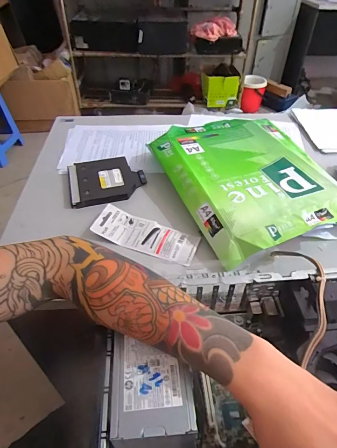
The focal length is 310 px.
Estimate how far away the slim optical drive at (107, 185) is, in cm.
64.2
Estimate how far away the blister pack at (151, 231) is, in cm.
52.7
